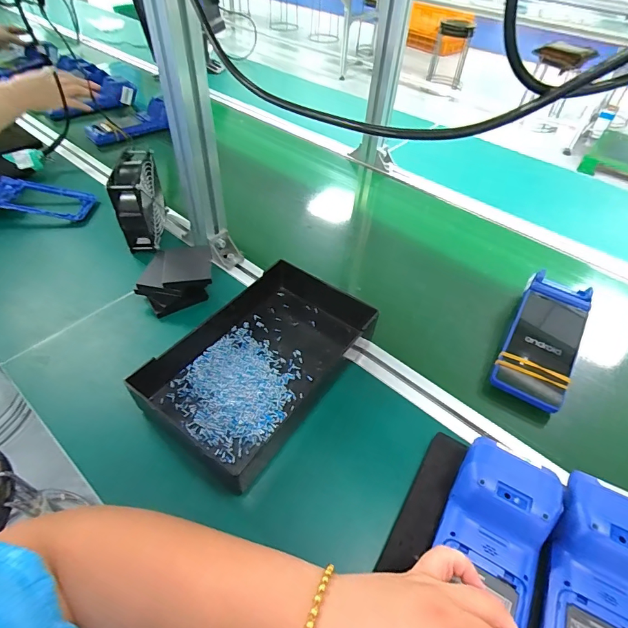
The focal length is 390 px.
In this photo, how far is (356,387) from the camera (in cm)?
46.6

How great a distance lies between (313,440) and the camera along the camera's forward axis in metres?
0.425

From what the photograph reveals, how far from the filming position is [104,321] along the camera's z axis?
52.7 cm

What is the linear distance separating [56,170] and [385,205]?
681 mm

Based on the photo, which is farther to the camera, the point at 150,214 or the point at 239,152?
the point at 239,152

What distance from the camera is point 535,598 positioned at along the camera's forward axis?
0.320m

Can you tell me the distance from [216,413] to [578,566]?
358mm

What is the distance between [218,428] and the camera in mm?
423

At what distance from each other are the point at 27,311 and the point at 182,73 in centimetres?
67.2

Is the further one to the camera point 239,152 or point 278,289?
point 239,152

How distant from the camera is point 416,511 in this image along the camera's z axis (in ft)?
1.231

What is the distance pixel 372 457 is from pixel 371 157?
65.9 centimetres

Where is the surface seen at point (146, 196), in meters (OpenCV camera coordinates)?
(-0.248, -0.175, 0.586)

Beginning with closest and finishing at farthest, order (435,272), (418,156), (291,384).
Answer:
(291,384)
(435,272)
(418,156)

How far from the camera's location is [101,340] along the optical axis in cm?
51.9

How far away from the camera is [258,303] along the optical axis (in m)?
0.536

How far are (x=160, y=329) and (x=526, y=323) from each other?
49.3 centimetres

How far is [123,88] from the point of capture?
40.71 inches

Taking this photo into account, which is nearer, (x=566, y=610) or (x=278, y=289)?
(x=566, y=610)

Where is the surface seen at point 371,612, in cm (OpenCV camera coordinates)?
(3.7, 19.3, 25.5)

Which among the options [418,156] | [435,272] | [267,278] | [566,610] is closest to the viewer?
[566,610]

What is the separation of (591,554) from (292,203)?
0.756 m

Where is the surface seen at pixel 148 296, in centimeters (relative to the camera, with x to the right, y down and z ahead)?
(-22.9, -2.4, 54.5)
